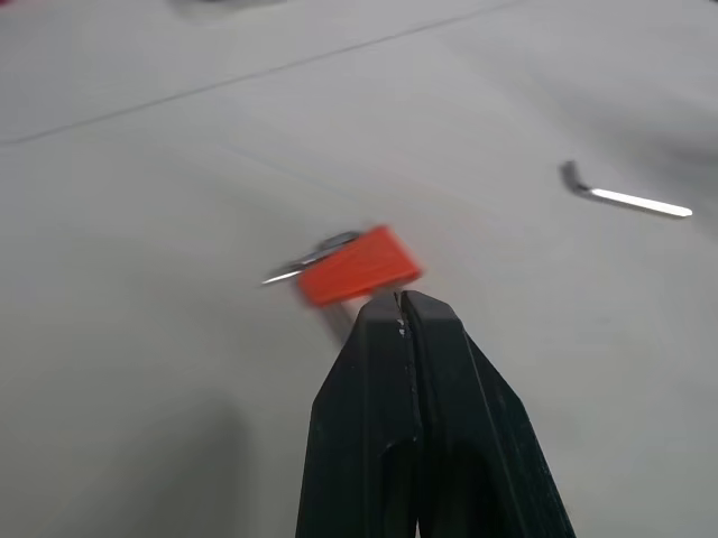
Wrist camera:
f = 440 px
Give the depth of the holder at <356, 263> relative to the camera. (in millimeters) 186 mm
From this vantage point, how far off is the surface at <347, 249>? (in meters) 0.190 m
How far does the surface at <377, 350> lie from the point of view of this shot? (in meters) 0.070 m
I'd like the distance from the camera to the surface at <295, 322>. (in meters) 0.170 m
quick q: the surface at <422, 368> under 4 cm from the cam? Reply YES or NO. NO
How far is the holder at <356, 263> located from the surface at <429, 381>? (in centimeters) 12.4 cm
